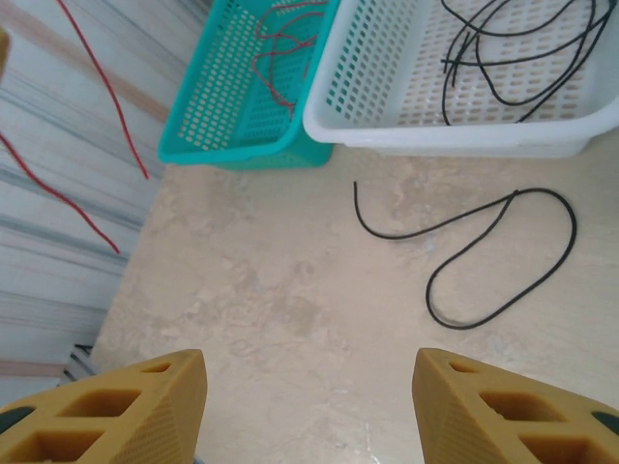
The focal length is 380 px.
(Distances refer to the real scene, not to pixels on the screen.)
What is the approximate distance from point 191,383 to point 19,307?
72.0 cm

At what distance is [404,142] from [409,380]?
20.9cm

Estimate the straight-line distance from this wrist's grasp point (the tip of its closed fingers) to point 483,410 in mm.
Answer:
42

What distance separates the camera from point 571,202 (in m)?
0.313

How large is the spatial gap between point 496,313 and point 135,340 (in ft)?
1.722

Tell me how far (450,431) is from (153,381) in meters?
0.058

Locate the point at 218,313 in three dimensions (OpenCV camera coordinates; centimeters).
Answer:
(-12.0, 11.3, 51.1)

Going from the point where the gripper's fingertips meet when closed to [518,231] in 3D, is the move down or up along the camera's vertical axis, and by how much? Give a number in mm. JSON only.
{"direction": "up", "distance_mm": 32}

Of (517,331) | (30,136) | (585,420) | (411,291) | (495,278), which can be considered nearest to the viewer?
(585,420)

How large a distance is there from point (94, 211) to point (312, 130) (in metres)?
0.526

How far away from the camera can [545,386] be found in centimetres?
7.2

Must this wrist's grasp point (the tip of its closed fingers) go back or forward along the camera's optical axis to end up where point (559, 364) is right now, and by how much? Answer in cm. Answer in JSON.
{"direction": "forward", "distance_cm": 18.8}

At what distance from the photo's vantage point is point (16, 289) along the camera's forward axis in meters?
0.627

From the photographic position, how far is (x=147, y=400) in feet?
0.222

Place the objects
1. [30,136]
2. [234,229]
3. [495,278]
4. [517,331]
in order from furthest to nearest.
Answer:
[30,136]
[234,229]
[495,278]
[517,331]

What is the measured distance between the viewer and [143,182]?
764 mm

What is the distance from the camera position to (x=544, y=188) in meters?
0.326

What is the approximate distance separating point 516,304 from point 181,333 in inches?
16.90

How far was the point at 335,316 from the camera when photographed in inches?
16.01

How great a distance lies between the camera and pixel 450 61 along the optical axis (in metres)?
0.411

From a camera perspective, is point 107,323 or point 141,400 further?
point 107,323

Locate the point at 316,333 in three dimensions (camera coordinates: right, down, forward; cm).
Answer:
(1.0, 11.2, 41.2)

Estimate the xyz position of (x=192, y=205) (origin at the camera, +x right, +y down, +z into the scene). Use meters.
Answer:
(-0.189, -0.040, 0.630)

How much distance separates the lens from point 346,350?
1.265ft

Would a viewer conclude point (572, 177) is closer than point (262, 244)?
Yes

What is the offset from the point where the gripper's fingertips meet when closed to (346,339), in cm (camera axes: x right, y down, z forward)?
(4.0, 7.9, 29.5)

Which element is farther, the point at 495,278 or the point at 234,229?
the point at 234,229
